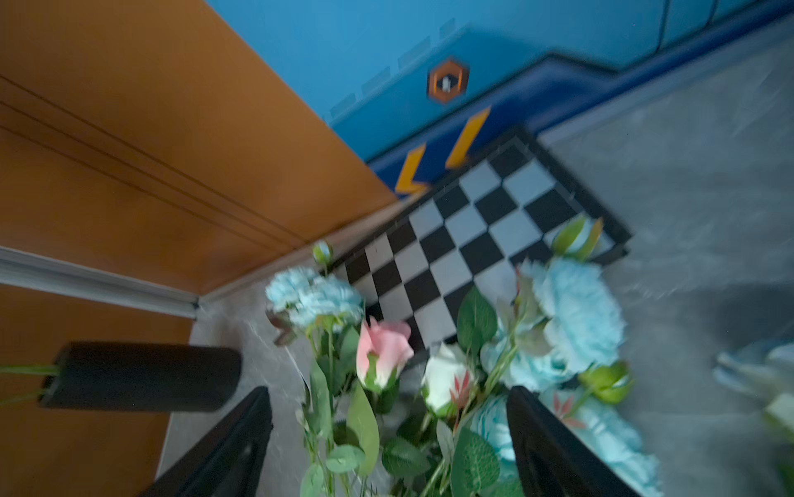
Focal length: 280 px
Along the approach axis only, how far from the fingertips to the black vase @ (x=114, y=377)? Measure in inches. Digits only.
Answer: 7.0
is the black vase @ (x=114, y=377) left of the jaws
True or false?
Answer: True
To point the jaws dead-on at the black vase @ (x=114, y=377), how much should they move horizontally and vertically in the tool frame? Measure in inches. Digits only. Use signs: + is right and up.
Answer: [-13.6, -8.3]
